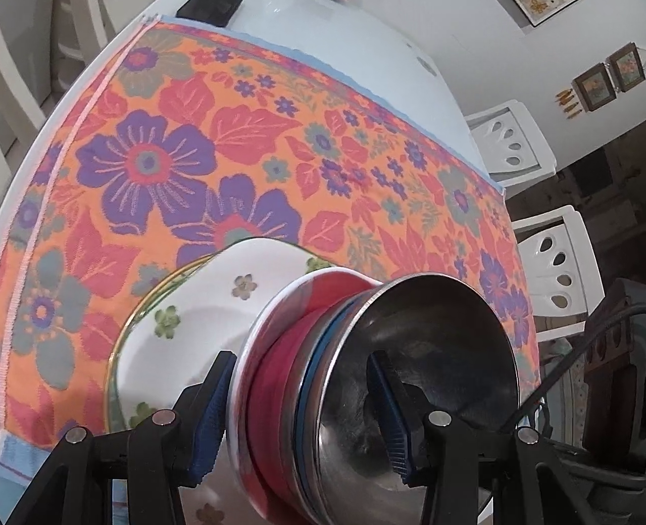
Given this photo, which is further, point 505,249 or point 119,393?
point 505,249

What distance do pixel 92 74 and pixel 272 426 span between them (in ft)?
1.092

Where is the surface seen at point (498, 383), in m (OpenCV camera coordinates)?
(0.092, 0.061, 0.133)

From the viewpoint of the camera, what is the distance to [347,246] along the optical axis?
11.21 inches

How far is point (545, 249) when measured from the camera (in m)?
0.751

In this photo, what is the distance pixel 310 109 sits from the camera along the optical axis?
1.098 ft

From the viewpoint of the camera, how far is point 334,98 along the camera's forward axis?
1.227 feet

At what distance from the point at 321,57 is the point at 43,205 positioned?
452 millimetres

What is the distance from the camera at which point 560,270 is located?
0.698 metres

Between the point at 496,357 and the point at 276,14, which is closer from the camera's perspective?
the point at 496,357

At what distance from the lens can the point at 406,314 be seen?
15.1cm

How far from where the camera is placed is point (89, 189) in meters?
0.166

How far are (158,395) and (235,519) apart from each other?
0.080 m

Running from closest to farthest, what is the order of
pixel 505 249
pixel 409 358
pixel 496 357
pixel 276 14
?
pixel 496 357 < pixel 409 358 < pixel 276 14 < pixel 505 249

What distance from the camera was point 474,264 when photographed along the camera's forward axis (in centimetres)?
42.6

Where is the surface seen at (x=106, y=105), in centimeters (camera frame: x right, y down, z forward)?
(-18.0, -13.8, 19.2)

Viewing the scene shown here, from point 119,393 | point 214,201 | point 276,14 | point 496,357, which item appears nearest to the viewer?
point 119,393

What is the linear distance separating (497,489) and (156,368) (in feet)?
0.481

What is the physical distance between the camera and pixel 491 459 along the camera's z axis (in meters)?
0.067

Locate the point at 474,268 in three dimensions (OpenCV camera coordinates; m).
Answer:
(0.224, 0.007, 0.421)

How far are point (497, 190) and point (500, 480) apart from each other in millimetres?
711

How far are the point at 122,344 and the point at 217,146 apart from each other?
187 mm

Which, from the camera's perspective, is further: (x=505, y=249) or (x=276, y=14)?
(x=505, y=249)
